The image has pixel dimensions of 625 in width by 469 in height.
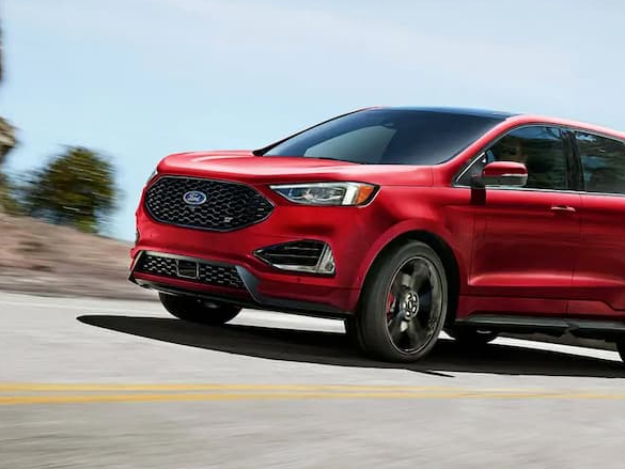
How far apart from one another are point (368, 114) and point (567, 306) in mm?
2016

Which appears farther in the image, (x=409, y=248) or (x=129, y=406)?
(x=409, y=248)

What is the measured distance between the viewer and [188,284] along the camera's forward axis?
30.1ft

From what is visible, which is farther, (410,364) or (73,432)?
(410,364)

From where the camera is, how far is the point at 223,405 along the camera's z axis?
6.89m

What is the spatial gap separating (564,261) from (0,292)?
435 centimetres

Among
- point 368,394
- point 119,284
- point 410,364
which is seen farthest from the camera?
point 119,284

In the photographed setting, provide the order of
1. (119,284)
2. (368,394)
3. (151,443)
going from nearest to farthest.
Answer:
1. (151,443)
2. (368,394)
3. (119,284)

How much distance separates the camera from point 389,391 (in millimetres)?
7989

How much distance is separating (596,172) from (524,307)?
4.39 ft

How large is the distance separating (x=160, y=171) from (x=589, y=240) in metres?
3.10

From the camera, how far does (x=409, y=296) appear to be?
9240mm

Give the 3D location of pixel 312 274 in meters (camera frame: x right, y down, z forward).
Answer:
(0.00, 0.24, 8.85)

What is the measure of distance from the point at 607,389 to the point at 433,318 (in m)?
1.28

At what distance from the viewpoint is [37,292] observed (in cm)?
1203

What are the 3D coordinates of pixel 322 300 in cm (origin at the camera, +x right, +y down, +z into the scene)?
(6, 40, 889)

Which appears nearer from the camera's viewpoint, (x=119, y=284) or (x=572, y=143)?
(x=572, y=143)

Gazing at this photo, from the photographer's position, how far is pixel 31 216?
72.1 ft

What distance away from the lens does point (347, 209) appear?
8.86 metres

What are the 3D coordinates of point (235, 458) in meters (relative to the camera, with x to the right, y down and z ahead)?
(-0.30, 0.87, 5.71)

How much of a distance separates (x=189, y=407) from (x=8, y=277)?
21.6 feet

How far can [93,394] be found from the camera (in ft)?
22.2

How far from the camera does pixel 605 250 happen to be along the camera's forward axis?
1058 cm
